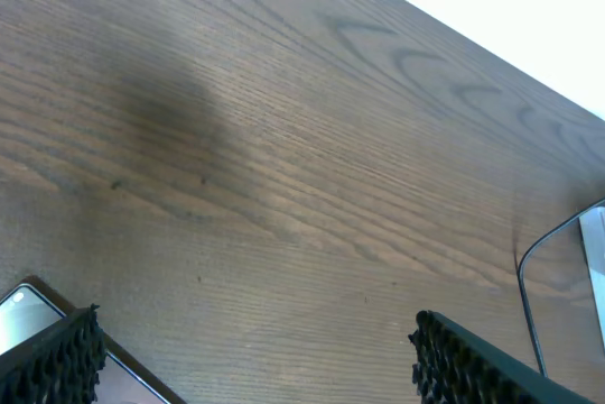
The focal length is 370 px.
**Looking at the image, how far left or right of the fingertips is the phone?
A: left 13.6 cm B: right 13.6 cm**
A: left 13.6 cm

